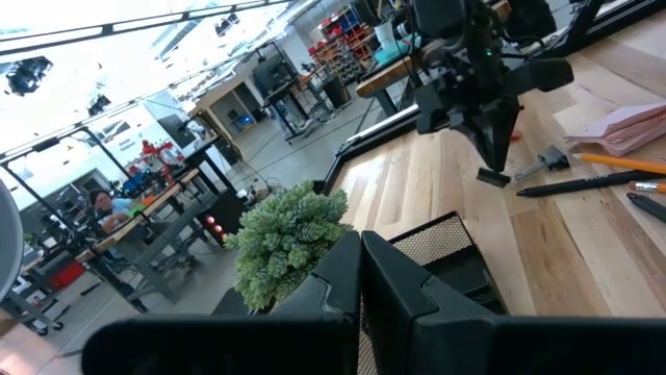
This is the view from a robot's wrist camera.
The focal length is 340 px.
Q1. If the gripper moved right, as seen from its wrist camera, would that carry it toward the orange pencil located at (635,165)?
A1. yes

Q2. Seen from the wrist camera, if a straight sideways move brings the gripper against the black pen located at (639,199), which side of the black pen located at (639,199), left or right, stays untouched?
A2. right

